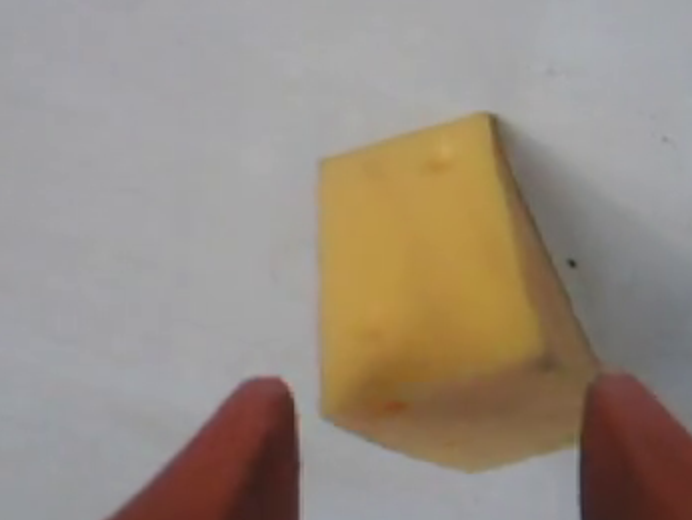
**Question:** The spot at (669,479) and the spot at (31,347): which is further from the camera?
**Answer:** spot at (31,347)

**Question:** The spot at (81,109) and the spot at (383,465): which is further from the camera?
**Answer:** spot at (383,465)

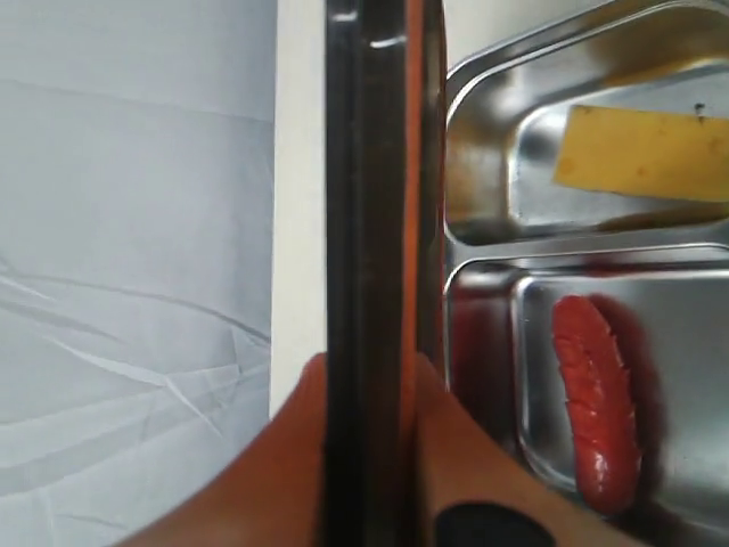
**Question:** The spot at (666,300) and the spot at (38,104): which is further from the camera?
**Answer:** spot at (38,104)

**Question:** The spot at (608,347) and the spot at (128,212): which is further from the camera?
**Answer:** spot at (128,212)

